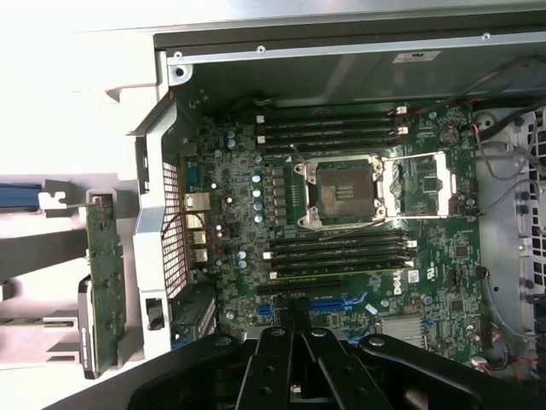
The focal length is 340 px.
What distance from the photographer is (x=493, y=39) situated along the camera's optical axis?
206 mm

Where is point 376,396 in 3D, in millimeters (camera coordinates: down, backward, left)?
(41, -73, -23)

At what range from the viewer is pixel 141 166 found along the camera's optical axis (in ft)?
0.710

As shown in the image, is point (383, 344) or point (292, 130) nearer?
point (383, 344)

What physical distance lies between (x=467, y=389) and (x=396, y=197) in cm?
28.2

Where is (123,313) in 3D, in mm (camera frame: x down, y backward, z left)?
(108, -346, 154)

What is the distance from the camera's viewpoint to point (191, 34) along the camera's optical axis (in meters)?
0.197

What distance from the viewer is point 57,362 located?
345 millimetres

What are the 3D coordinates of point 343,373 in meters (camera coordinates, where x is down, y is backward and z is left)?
(0.041, -0.083, -0.018)

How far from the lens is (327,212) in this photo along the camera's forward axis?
35.0 centimetres

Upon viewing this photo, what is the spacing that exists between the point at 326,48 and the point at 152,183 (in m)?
0.137

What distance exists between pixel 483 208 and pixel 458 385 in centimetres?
33.2

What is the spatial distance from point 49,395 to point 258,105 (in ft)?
1.296

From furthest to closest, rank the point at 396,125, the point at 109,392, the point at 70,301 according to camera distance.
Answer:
the point at 70,301 > the point at 396,125 > the point at 109,392

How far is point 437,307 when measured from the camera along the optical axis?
14.05 inches

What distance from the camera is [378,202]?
34.9 cm

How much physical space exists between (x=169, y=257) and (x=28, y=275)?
21.0 centimetres

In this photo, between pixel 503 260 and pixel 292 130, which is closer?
pixel 292 130

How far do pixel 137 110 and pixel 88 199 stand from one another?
0.163 metres

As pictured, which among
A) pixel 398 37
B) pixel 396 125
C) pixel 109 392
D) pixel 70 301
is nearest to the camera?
pixel 109 392

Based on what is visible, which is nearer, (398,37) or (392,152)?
(398,37)

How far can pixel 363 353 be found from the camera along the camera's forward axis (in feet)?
0.325

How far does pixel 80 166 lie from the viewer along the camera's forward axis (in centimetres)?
36.7
